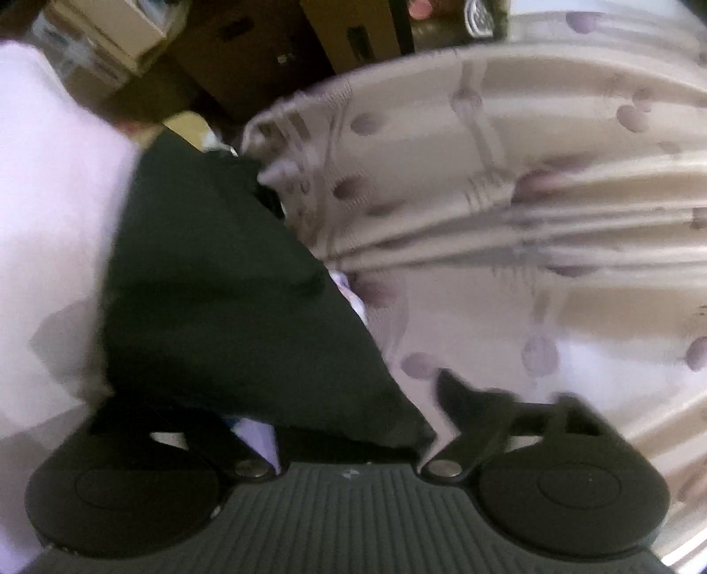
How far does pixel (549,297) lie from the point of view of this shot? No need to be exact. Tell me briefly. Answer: The distance from the camera to pixel (549,297) is 51 cm.
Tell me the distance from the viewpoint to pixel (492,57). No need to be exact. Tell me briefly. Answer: Along the camera's viewing axis, pixel (492,57) is 51 cm out.
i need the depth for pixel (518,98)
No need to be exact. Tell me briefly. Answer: In this image, the depth of pixel (518,98) is roughly 56 cm.
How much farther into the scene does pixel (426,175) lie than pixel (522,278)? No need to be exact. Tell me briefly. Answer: Pixel (426,175) is more remote from the camera than pixel (522,278) by 9 cm.
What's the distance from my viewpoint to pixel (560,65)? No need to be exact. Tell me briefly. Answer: Pixel (560,65) has a depth from the camera of 48 cm.
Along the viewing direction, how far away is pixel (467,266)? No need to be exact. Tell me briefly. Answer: The distance from the camera to pixel (467,266) is 54 cm.
